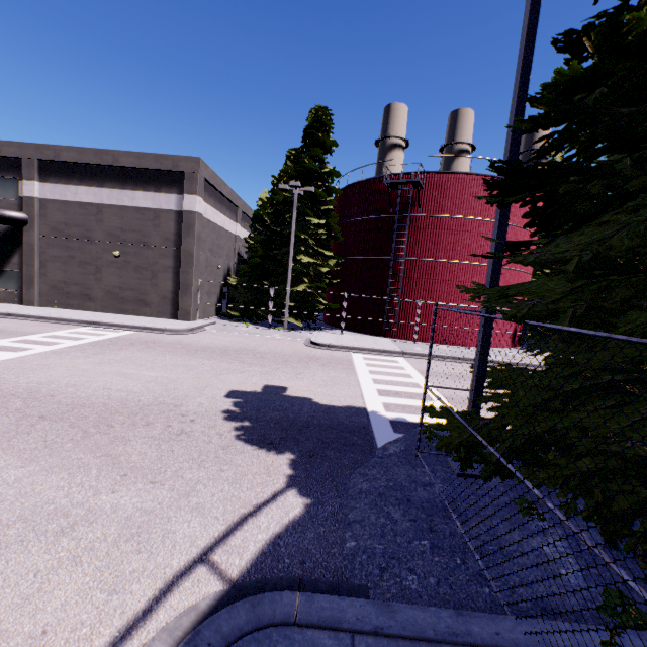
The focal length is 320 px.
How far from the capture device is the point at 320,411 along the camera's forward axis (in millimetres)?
8898

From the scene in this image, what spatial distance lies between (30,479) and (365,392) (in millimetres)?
8442

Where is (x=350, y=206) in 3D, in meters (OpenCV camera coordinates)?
(2.26, -9.85, 27.28)

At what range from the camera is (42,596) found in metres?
3.28

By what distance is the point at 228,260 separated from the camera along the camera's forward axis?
29.6m

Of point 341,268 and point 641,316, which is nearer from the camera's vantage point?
point 641,316

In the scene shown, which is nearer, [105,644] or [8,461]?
[105,644]

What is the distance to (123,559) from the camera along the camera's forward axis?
3.79 meters

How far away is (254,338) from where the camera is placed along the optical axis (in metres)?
19.8

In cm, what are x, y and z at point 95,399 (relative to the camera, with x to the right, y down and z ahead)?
(-585, 196, 830)

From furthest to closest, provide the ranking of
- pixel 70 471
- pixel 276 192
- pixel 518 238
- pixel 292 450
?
pixel 276 192, pixel 518 238, pixel 292 450, pixel 70 471

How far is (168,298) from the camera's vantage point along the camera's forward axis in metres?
22.6

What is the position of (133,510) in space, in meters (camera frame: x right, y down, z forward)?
(-2.69, 2.64, 4.59)

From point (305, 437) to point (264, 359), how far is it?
757 centimetres

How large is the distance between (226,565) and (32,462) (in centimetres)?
413

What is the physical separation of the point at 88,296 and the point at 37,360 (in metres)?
13.7

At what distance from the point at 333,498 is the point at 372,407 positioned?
4554 millimetres

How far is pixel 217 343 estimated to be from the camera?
17.2 meters

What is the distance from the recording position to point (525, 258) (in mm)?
3736

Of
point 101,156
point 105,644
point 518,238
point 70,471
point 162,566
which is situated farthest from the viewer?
point 518,238

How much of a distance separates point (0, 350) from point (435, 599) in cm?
1582

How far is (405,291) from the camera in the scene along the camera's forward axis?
24156 mm

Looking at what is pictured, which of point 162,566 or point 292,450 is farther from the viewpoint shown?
point 292,450
